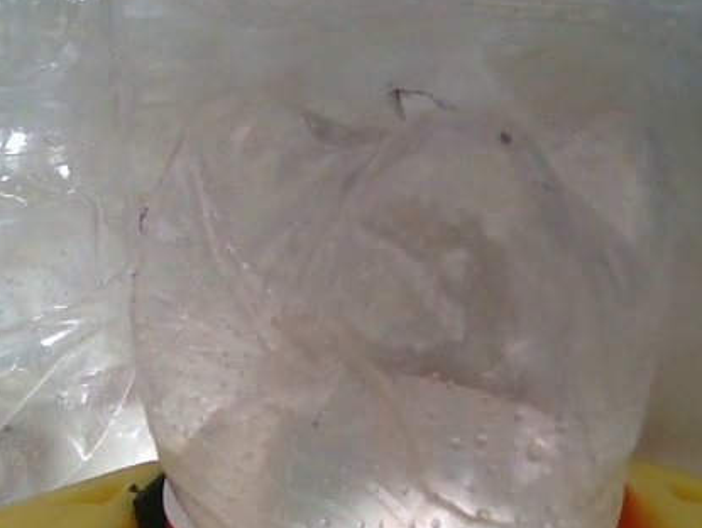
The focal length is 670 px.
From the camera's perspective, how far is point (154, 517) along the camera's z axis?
3.24 inches

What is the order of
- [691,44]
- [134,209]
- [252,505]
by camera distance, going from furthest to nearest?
[134,209]
[691,44]
[252,505]

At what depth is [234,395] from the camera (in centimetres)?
7.9

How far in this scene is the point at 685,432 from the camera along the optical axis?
0.103 metres

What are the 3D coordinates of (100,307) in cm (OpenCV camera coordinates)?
(-4.7, 0.8, 12.8)

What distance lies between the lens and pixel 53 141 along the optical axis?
12.6 centimetres

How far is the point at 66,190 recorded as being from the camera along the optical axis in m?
0.127

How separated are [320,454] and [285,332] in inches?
0.56

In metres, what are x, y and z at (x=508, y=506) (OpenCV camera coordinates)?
(0.017, 0.026, 0.070)

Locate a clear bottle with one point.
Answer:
(384, 388)

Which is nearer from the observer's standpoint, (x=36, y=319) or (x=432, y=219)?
(x=432, y=219)

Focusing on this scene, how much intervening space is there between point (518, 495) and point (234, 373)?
0.035 meters

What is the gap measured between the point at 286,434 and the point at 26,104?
0.089 metres

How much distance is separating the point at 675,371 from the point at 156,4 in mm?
107

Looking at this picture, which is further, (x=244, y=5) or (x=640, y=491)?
(x=244, y=5)

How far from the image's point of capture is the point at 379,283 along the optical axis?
0.076 meters

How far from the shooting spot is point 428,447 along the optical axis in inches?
2.84

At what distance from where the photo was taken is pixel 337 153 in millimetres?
83
